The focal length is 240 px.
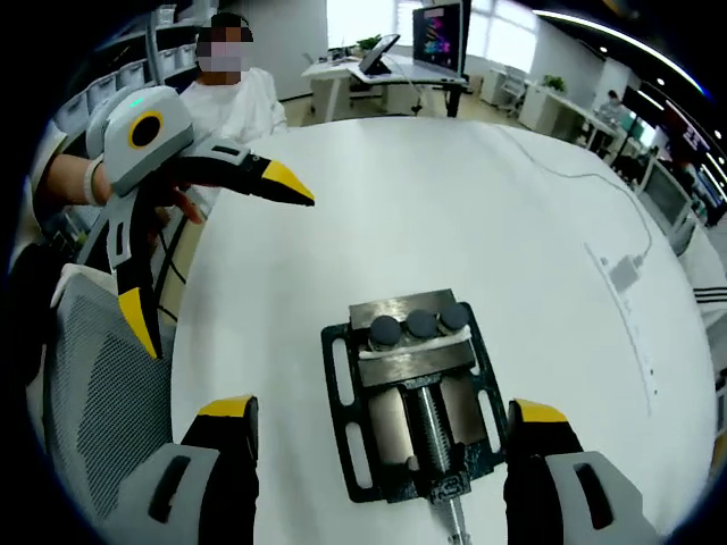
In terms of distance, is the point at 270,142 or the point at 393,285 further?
the point at 270,142

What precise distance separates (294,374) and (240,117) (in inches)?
32.21

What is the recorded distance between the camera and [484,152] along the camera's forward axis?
37.8 centimetres

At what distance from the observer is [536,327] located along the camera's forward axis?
0.202 metres

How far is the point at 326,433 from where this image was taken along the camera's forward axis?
16.1 centimetres

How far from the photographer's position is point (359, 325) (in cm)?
16.2

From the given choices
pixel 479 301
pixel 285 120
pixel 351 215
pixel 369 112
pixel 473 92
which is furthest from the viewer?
pixel 473 92

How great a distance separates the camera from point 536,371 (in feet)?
0.588

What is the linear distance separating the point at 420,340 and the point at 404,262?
4.61 inches

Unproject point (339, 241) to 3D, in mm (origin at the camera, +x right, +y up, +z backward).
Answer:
(-41, 52, -259)

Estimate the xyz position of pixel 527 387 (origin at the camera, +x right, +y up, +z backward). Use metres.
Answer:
(0.136, -0.089, -0.173)

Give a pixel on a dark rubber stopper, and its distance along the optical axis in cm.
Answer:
(385,330), 13.9 cm

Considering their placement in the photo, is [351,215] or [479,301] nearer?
[479,301]

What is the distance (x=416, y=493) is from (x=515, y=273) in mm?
233

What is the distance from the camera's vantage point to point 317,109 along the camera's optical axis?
7.070ft

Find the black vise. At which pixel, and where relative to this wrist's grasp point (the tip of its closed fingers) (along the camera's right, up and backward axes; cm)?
[392, 449], offset (0.7, -4.5, -0.9)

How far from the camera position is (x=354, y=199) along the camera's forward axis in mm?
296

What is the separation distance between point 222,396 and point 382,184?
31.9cm

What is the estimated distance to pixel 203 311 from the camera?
0.215m
